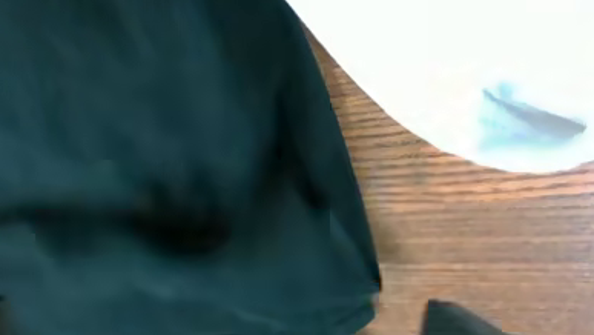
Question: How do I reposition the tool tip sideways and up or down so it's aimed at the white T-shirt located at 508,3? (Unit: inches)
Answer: Move 2.8 inches to the right and 2.0 inches up to align with the white T-shirt located at 508,3.

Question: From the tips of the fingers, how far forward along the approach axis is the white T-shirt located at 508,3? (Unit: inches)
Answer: Close to 2.3 inches.

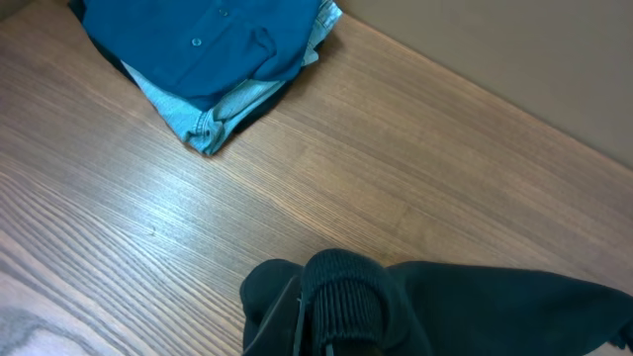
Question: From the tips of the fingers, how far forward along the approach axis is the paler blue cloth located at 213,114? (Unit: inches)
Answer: Close to 13.1 inches.

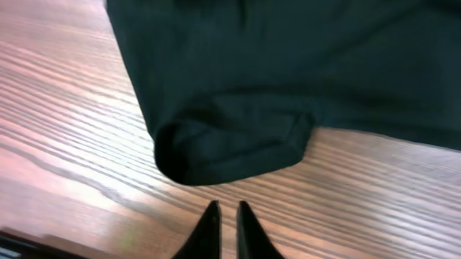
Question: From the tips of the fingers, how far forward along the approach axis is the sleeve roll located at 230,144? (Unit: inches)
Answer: Close to 4.3 inches.

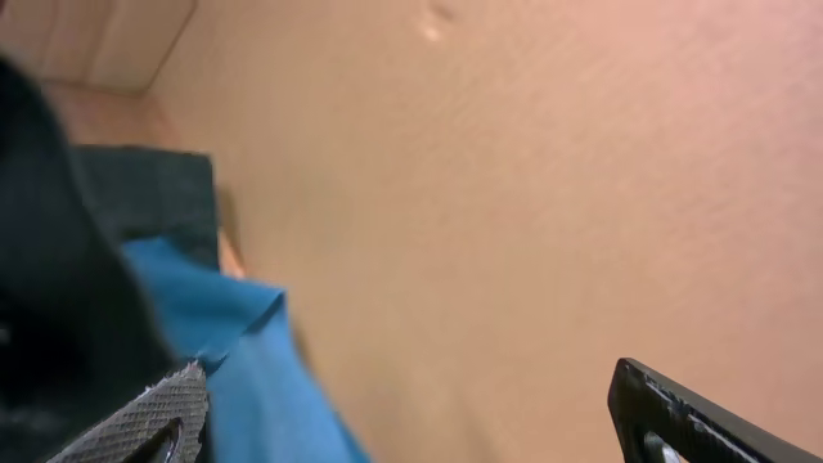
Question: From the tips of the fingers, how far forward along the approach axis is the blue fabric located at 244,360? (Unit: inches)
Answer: Close to 3.9 inches.

